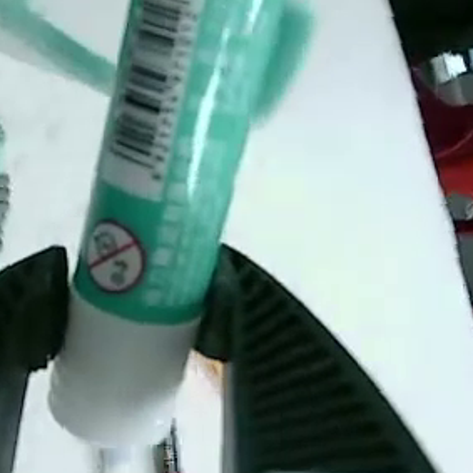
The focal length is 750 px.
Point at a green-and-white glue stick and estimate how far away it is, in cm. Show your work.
Position in the image: (184, 96)
Edges: (106, 132), (238, 162)
Apparent size = √((238 − 106)² + (162 − 132)²) = 135 px
Real size ≈ 2.1 cm
Depth = focal length × real size ÷ apparent size = 750 × 2.1 ÷ 135 = 11.7 cm
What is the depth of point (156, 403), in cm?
13.3
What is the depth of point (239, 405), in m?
0.10
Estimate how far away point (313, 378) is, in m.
0.10
